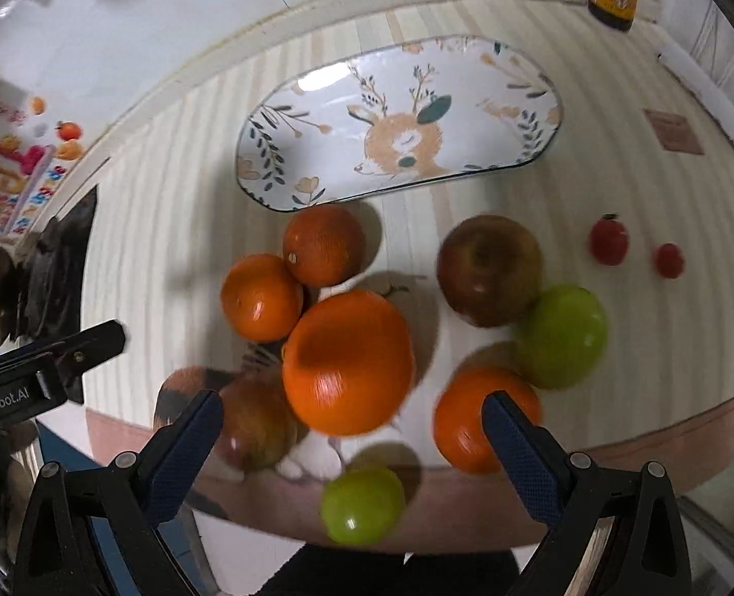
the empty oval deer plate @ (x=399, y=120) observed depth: 22.8 cm.
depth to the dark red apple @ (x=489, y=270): 14.8 cm.
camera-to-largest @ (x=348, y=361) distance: 15.1 cm.
